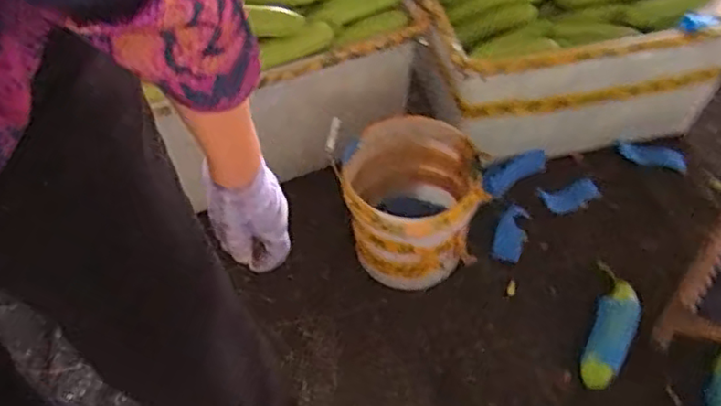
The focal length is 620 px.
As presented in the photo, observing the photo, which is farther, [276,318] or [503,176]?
[503,176]

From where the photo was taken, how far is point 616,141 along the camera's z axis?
1.433 metres

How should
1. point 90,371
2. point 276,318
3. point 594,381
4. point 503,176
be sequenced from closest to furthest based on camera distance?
point 90,371 < point 594,381 < point 276,318 < point 503,176

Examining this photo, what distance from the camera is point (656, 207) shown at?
4.225 ft

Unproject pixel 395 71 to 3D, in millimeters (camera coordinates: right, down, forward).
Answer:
(73, -270, 1285)

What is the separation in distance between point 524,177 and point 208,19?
1077mm

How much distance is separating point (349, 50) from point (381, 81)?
17.1 centimetres

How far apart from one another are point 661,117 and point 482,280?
0.597m

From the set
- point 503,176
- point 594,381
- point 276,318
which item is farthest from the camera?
point 503,176

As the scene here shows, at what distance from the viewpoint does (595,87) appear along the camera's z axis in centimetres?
118.9

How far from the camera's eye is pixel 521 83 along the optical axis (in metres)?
1.138

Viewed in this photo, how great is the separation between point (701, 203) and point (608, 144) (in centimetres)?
24.8

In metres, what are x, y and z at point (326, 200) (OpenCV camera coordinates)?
(-0.066, -0.004, 1.264)

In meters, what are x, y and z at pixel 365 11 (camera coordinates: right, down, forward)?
(0.010, -0.358, 1.169)

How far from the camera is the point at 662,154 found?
1.357 meters

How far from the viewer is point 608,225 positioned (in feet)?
4.199

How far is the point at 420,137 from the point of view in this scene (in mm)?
1182

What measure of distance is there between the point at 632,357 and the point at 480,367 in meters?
0.281

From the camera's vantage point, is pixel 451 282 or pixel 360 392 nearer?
pixel 360 392

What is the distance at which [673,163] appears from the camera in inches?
52.84

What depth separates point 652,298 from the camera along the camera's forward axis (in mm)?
1180

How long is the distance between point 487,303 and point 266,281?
0.431 metres
